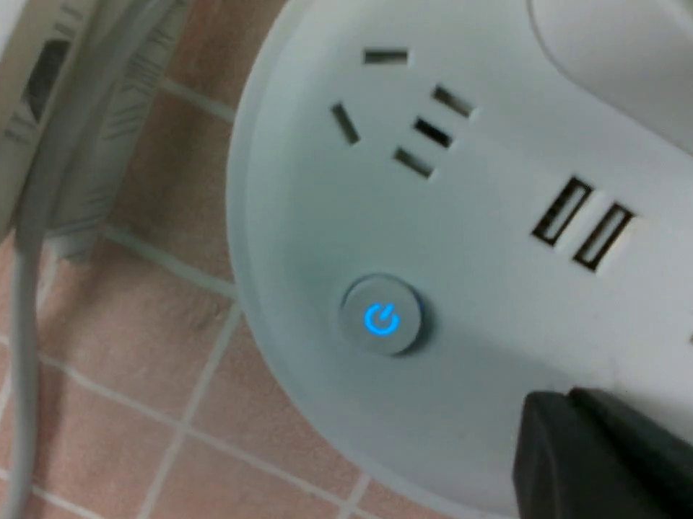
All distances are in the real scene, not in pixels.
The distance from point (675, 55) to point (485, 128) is 1.8 inches.
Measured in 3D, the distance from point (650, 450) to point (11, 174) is 5.1 inches.
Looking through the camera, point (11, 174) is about 5.4 inches away.
